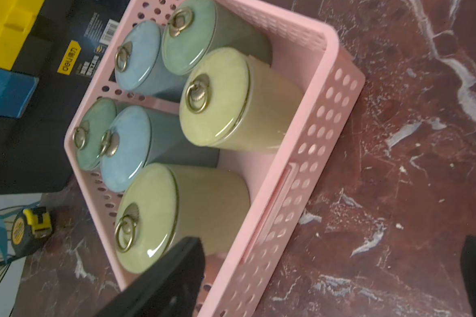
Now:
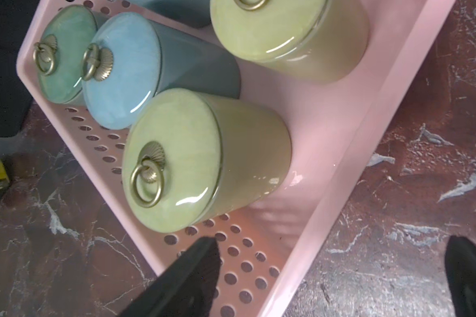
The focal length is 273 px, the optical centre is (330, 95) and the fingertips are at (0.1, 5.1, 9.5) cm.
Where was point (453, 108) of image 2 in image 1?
[362, 176]
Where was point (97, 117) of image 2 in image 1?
[107, 182]
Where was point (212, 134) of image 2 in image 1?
[171, 198]
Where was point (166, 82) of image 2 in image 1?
[154, 156]
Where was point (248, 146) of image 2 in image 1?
[203, 206]
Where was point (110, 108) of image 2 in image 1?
[115, 175]
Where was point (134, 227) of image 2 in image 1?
[118, 268]
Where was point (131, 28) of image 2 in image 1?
[134, 118]
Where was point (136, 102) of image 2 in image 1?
[132, 171]
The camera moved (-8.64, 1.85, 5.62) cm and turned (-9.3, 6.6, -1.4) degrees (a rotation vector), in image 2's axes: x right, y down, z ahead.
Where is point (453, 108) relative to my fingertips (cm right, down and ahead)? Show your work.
Same point in image 1: (362, 176)
Lens distortion: small
With the camera's turn undone = (362, 176) rotated by (9.3, -6.6, 1.4) degrees = (328, 130)
Shift in x = 328 - 453 = -125 px
Pixels from centre = 328 - 330 = -2 px
Depth = (focal length * move right - pixels from centre * move ahead) / shift = (273 * (-8.64) - (-2) * 5.62) / (-125) = (-2358.72 - (-11.24)) / (-125) = -2347.48 / (-125) = 18.8 cm
Right of the camera = (x - centre x) * depth / focal length = (453 - 330) * 18.8 / 273 = 8.5 cm
Down from the camera = (y - centre y) * depth / focal length = (108 - 95) * 18.8 / 273 = 0.9 cm
Offset = (right, down, depth) - fingertips = (8.5, 0.9, 18.8) - (0.1, 5.1, 9.5) = (8.4, -4.2, 9.3) cm
Between the fingers? no
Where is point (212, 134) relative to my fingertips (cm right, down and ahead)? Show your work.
Same point in image 1: (171, 198)
Lens distortion: small
With the camera's turn undone = (171, 198) rotated by (9.3, -6.6, 1.4) degrees = (133, 151)
Shift in x = 133 - 212 = -79 px
Pixels from centre = 133 - 330 = -197 px
Depth = (focal length * move right - pixels from centre * move ahead) / shift = (273 * (-8.64) - (-197) * 5.62) / (-79) = (-2358.72 - (-1107.14)) / (-79) = -1251.58 / (-79) = 15.8 cm
Right of the camera ≈ -6.8 cm
Down from the camera ≈ 2.1 cm
Offset = (right, down, depth) - fingertips = (-6.8, 2.1, 15.8) - (0.1, 5.1, 9.5) = (-6.9, -3.0, 6.3) cm
Between the fingers? no
